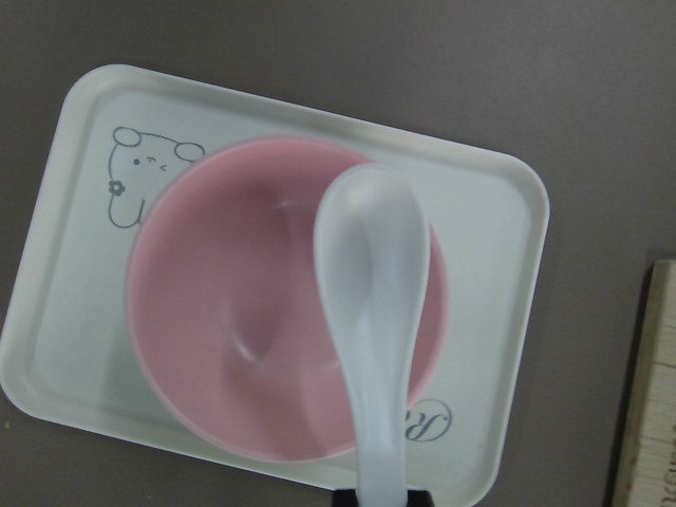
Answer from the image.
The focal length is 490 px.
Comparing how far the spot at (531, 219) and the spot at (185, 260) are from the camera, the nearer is the spot at (185, 260).
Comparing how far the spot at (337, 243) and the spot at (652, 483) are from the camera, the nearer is the spot at (337, 243).
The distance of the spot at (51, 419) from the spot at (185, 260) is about 5.0 inches.
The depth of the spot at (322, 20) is 11.4 inches.
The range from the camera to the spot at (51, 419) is 10.7 inches.
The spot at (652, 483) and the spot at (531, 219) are 6.5 inches apart.
